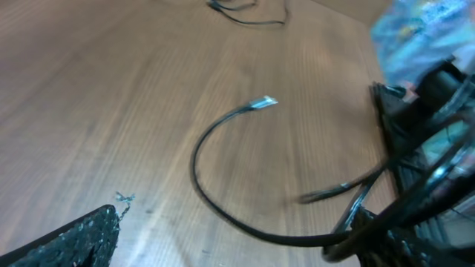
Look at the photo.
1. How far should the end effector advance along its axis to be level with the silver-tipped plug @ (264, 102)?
14.2 inches ahead.
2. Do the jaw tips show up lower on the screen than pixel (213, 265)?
No.
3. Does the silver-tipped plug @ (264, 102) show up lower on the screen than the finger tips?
No.
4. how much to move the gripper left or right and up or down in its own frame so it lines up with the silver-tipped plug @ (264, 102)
Move 1.9 inches to the right and 2.9 inches down.
